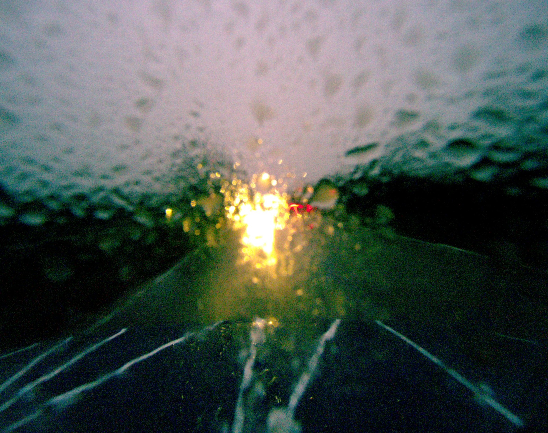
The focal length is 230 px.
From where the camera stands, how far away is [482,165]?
11394mm

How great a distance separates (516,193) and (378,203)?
11.3 metres

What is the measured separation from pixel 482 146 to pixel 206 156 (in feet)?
73.9

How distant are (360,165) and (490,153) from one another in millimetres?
16681

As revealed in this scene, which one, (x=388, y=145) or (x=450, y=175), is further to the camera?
(x=388, y=145)

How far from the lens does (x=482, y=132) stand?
1232 centimetres

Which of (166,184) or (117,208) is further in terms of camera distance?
(117,208)

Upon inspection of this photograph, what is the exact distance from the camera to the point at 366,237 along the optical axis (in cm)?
1046

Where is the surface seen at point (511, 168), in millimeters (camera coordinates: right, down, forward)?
(11101, -2272, 11317)

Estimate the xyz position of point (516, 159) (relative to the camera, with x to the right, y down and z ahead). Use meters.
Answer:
(9.78, -2.34, 9.76)

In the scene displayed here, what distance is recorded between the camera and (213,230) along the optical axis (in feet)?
50.8

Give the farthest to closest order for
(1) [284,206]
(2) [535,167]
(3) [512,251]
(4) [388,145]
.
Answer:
(1) [284,206] > (4) [388,145] > (2) [535,167] > (3) [512,251]

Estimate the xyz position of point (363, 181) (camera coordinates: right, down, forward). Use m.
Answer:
(9.58, -3.80, 25.35)

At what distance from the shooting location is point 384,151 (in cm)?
2038

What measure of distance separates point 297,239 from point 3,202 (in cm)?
897

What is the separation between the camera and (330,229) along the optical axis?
13.2 meters

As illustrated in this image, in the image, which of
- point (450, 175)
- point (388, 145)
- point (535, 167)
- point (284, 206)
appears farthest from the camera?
point (284, 206)

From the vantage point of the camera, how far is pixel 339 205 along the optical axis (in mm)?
30884

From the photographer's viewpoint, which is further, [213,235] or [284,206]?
[284,206]

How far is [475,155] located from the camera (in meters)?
12.0

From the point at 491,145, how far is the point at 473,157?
1.43 m

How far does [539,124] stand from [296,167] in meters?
12.9

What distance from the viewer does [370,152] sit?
21.9 metres
